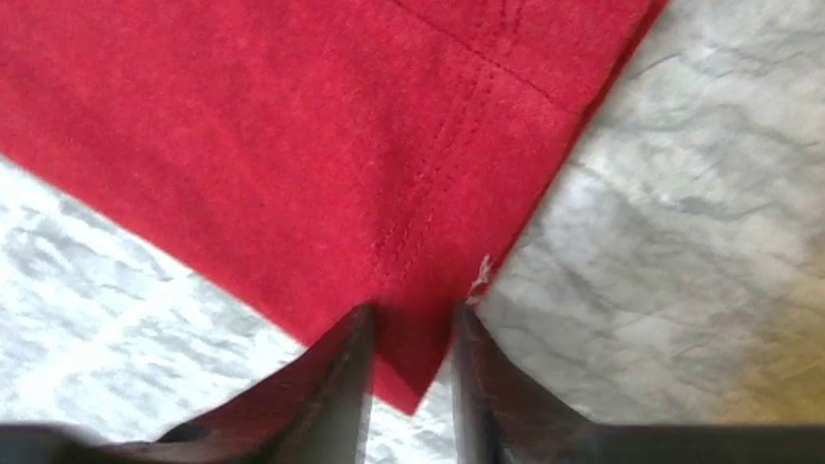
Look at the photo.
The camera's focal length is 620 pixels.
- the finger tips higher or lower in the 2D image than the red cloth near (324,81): lower
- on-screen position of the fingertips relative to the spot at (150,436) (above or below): above
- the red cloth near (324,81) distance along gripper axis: 1.3 inches
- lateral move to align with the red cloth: left 0.8 inches
